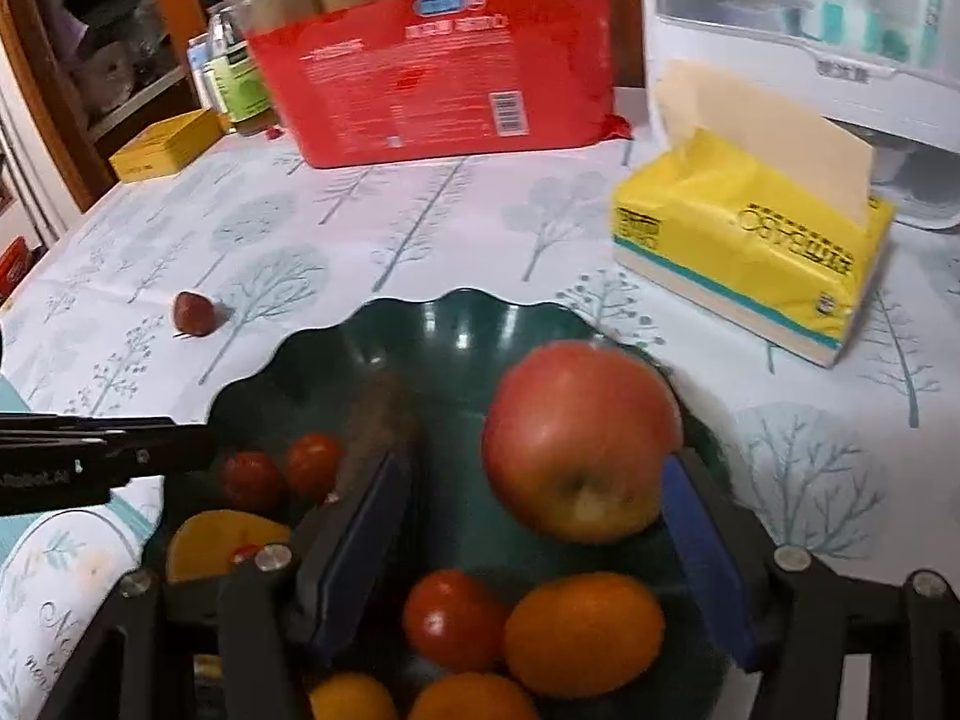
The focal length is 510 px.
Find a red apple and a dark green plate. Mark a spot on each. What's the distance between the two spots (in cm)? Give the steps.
Red apple: pixel (582, 437), depth ~ 14.3 cm
Dark green plate: pixel (445, 334), depth ~ 23.7 cm
Difference across the image ~ 6.2 cm
Depth difference = 23.7 - 14.3 = 9.4 cm
Distance = sqrt(difference across the image**2 + depth difference**2) = sqrt(6.2**2 + 9.4**2) = 11.3 cm
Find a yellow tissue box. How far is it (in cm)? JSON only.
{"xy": [752, 244], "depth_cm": 20.9}
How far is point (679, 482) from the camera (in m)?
0.105
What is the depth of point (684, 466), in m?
0.104
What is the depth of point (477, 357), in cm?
23.1
